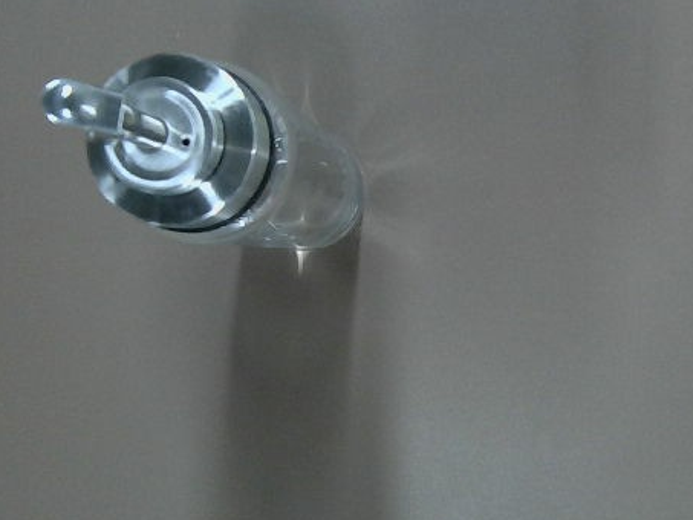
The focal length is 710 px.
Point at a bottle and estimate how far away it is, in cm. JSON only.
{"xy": [198, 149], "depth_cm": 20.0}
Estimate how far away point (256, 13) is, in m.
0.372
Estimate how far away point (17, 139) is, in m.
0.377
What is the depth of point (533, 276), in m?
0.365
